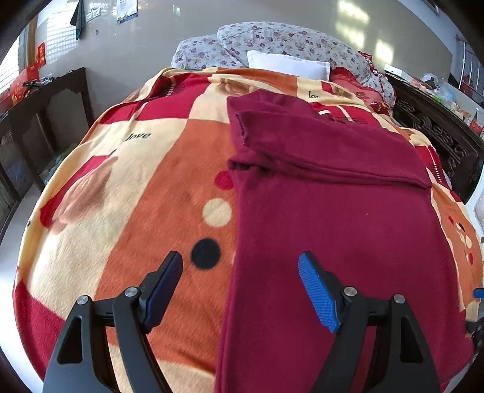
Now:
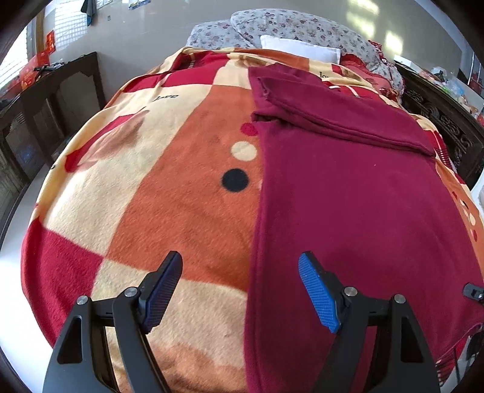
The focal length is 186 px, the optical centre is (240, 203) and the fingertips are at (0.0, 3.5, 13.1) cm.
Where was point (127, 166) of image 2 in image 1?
[95, 235]
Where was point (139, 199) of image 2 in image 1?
[109, 277]
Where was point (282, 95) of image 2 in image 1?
[262, 135]
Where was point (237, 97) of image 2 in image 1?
[214, 135]
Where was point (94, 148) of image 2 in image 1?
[67, 199]
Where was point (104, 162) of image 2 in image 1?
[74, 226]
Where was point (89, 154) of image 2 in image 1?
[62, 206]
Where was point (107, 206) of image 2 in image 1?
[80, 280]
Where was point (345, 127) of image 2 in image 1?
[335, 169]
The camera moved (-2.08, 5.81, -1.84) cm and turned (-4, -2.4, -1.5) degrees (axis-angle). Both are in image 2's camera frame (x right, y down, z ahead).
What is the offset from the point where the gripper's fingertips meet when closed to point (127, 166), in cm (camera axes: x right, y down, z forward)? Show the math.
Match in image 1: (95, 235)
Lens distortion: too large to triangulate
Estimated depth ≈ 17.4 cm
Right of the camera ≈ -12.4 cm
Down from the camera ≈ -4.0 cm
Offset = (right, down, depth) − fingertips = (-12.4, -4.0, 17.4) − (0.0, 3.5, 13.1) = (-12.4, -7.5, 4.3) cm
Between the fingers? no
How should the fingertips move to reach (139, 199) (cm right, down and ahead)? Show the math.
Match in image 1: (109, 277)
Lens distortion: too large to triangulate
Estimated depth ≈ 15.7 cm
Right of the camera ≈ -9.5 cm
Down from the camera ≈ -0.4 cm
Offset = (right, down, depth) − fingertips = (-9.5, -0.4, 15.7) − (0.0, 3.5, 13.1) = (-9.5, -3.9, 2.6) cm
Between the fingers? no
